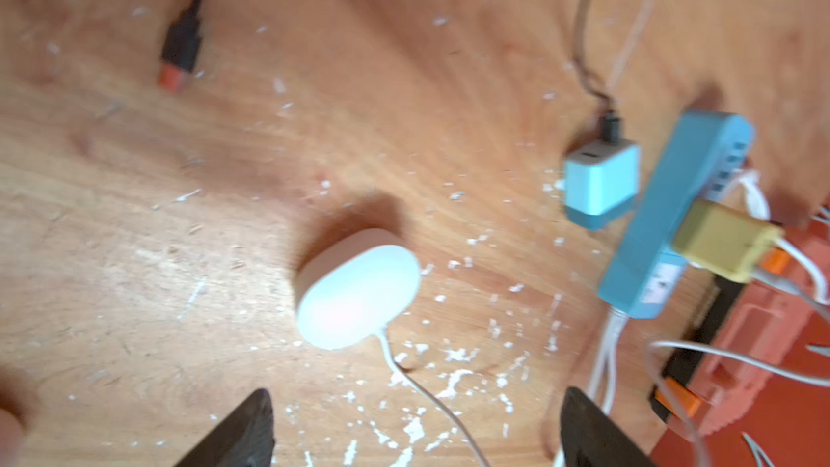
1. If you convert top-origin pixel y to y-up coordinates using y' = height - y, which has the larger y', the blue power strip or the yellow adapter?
The blue power strip.
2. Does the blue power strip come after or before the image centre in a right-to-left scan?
Before.
